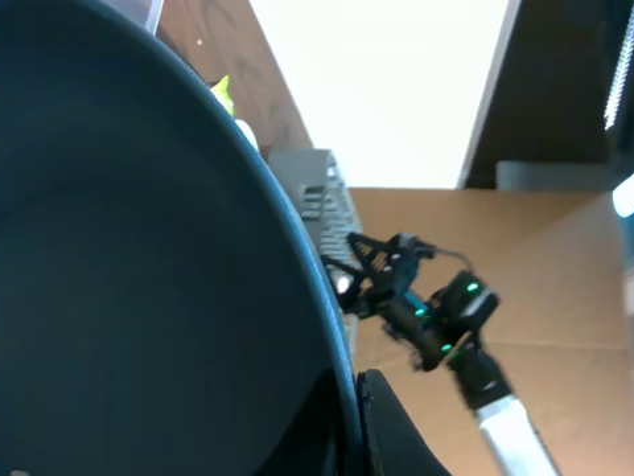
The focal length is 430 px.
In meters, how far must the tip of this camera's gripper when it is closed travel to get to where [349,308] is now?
0.494

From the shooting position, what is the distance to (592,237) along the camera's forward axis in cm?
105.8

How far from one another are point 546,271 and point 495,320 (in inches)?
7.20

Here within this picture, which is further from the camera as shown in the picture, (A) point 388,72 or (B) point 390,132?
(B) point 390,132

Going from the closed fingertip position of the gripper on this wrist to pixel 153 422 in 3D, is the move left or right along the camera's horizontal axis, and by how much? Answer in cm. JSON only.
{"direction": "left", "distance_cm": 5.7}

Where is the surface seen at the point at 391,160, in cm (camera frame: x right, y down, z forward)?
(18.8, -19.3, 106.6)

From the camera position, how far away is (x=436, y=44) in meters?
0.659

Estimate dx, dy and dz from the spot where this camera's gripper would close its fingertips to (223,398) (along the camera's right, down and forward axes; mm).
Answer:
(-33, 14, 34)

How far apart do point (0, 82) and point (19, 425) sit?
0.111 m

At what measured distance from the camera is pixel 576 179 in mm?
1131

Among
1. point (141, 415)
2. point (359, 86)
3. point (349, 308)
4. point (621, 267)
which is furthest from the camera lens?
point (621, 267)

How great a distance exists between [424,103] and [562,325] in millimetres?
651

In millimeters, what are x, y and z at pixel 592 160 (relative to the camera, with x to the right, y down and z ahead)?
(761, -214, 1131)

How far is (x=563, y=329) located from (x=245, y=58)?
945mm

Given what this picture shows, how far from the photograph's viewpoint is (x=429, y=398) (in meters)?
1.032

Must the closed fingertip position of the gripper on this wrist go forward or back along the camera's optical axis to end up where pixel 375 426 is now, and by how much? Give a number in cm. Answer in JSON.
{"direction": "back", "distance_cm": 2.8}

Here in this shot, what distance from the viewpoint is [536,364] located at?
100.3cm

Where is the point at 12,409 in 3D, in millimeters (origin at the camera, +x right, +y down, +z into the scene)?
(-103, 58, 151)

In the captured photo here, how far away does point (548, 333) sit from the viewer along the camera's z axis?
1016 mm

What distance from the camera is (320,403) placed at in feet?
0.248

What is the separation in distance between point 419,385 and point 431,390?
0.031 meters

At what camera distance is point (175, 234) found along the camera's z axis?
0.128m

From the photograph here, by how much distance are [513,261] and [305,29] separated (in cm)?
77.4

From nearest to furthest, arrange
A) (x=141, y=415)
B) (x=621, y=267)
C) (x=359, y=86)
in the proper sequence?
(x=141, y=415) < (x=359, y=86) < (x=621, y=267)

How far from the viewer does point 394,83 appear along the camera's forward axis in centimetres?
76.7

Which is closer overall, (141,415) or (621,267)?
(141,415)

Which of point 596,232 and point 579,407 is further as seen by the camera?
point 596,232
